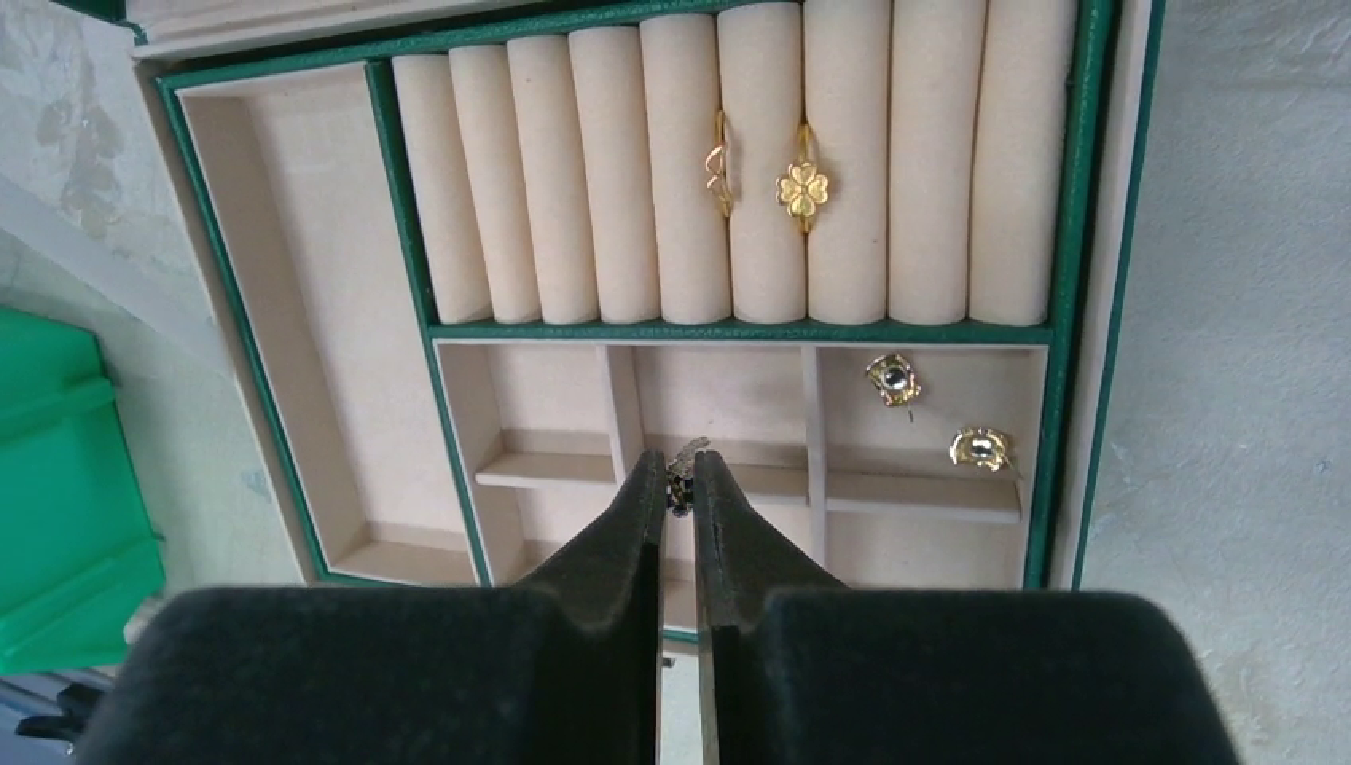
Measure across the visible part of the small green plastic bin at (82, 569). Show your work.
Physical size ≈ 16.1 cm
Opposite edges: (82, 330), (82, 665)
Size in pixels = 665 − 330 = 335 px
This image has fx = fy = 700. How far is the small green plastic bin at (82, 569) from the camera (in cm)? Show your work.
Distance from the camera = focal length × physical size ÷ size in pixels = 700 × 16.1 ÷ 335 = 33.6 cm
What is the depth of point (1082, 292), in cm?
12.7
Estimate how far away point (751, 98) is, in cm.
13.4
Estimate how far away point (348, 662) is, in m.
0.032
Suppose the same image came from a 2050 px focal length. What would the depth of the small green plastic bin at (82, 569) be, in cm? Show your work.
Distance from the camera = focal length × physical size ÷ size in pixels = 2050 × 16.1 ÷ 335 = 98.5 cm
